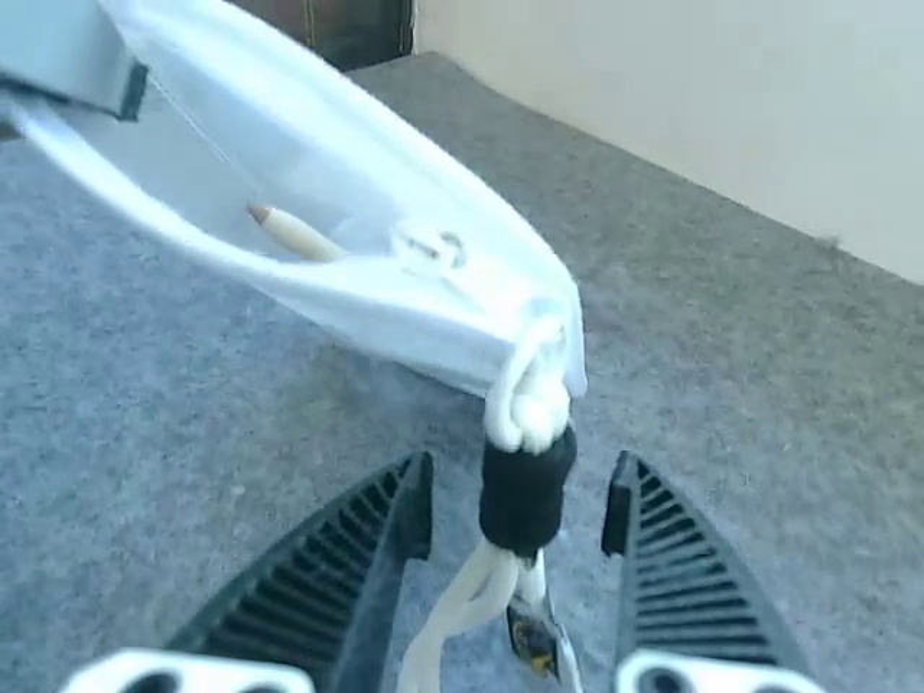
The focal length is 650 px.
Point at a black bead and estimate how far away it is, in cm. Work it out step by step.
Position in the image: (526, 491)
Opposite edges: (482, 487), (564, 493)
Apparent size = √((564 − 482)² + (493 − 487)²) = 82 px
Real size ≈ 1.6 cm
Depth = focal length × real size / apparent size = 650 × 1.6 / 82 = 12.7 cm
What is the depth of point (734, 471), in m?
0.276
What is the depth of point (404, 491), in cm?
11.3
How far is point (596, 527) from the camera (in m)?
0.251
